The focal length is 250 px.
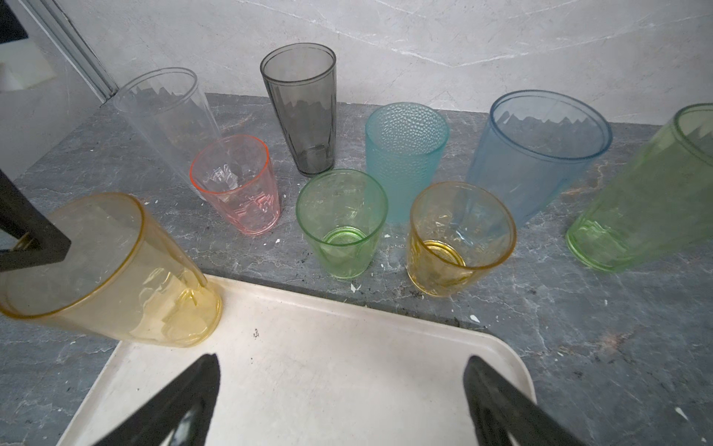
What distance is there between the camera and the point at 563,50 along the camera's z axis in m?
0.362

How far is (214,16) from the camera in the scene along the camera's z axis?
43.1 cm

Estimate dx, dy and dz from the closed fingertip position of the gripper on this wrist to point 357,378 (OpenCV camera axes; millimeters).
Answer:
(12, 81, 133)

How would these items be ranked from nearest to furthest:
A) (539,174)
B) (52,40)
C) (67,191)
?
(539,174) < (67,191) < (52,40)

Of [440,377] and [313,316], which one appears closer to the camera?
[440,377]

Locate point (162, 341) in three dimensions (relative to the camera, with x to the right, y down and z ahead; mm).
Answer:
(-151, 92, 209)

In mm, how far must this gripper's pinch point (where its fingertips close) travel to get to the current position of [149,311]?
155

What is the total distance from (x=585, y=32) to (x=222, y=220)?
552 mm

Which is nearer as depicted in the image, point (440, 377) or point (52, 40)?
point (440, 377)

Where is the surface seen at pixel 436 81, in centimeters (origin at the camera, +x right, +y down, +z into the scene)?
(16.0, -22.7, 42.6)

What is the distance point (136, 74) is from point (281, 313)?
0.626 meters

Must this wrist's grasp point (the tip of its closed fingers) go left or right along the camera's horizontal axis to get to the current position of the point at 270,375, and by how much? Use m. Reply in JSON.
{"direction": "left", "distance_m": 0.068}

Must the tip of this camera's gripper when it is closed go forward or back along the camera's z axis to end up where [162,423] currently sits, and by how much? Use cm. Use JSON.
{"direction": "back", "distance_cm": 2.8}

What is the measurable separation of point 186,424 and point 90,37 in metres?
0.761

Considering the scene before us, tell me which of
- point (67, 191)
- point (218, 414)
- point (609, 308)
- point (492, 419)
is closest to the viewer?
point (492, 419)

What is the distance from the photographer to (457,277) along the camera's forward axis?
0.202 m

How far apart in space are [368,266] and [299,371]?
0.122m

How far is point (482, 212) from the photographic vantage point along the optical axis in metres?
0.229

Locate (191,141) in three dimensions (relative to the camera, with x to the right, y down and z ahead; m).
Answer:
(-0.171, -0.086, 0.282)

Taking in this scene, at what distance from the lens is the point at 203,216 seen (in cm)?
34.4

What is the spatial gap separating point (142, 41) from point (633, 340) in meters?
0.840

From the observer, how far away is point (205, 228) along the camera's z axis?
1.094 feet

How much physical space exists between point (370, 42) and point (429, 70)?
0.350 feet

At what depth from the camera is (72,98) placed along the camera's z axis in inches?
20.96

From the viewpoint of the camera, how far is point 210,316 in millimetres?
246

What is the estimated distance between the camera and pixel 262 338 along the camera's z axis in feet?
0.826

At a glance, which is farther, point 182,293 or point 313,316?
point 313,316
